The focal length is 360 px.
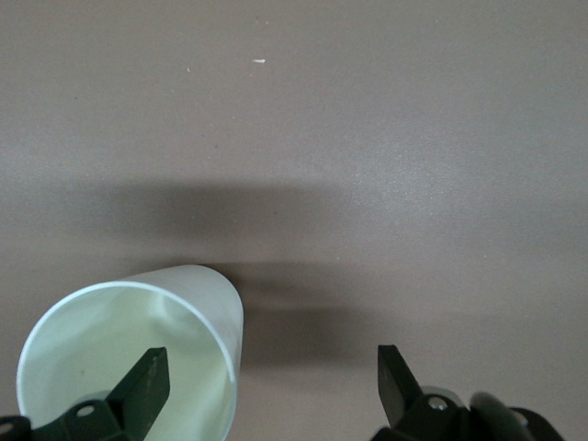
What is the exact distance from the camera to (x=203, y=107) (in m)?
0.191

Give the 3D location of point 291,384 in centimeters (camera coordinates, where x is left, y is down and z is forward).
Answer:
(0.3, 9.2, 20.1)

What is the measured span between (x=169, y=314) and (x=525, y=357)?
200mm

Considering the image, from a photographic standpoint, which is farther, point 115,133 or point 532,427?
point 115,133

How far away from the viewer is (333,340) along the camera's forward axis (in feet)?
0.651

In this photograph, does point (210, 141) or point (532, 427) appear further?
point (210, 141)

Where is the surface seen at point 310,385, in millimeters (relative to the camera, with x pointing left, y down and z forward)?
(-8, 93, 200)

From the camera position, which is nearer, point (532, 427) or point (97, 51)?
point (532, 427)

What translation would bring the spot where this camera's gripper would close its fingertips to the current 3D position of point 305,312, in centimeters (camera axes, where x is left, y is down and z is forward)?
(-1.6, -0.9, 3.4)

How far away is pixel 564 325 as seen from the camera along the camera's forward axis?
0.194 meters

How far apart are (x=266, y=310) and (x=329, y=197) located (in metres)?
0.072

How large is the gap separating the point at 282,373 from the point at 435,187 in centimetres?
13.3

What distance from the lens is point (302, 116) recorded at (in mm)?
190

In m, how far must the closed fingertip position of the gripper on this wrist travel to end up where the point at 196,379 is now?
0.060

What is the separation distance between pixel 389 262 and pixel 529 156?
94mm

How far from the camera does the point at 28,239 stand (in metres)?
0.199

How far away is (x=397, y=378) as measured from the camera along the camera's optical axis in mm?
119

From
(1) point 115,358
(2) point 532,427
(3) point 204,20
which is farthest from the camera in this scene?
(3) point 204,20

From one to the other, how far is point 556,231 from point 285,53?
175 mm

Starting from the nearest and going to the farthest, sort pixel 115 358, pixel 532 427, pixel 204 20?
pixel 532 427, pixel 115 358, pixel 204 20

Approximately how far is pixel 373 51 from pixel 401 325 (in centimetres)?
14.9

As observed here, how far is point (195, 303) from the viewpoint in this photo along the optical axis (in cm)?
12.3

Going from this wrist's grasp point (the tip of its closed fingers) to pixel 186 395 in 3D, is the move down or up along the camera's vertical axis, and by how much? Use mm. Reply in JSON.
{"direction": "down", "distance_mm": 27}

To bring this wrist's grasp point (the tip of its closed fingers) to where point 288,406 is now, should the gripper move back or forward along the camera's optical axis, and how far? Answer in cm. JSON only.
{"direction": "forward", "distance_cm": 3.8}

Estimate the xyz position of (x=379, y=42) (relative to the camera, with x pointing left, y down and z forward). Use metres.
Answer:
(-0.044, -0.095, 0.186)

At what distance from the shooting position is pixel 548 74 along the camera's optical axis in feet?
0.607

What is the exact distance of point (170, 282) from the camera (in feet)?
0.437
